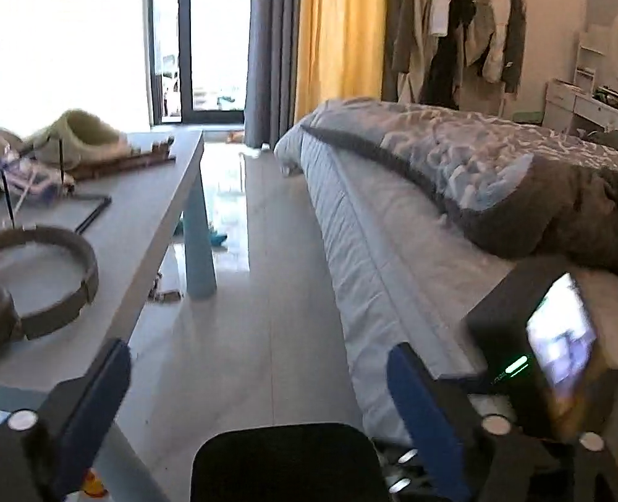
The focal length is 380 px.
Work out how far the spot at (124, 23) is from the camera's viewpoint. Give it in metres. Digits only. 1.497
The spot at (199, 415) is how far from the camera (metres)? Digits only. 0.717
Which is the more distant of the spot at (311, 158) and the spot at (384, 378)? spot at (311, 158)
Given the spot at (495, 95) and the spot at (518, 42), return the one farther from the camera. spot at (495, 95)
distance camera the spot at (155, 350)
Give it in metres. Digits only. 0.844
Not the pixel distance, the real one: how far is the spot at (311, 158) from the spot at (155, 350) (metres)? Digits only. 0.726
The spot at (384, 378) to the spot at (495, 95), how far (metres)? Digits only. 2.235
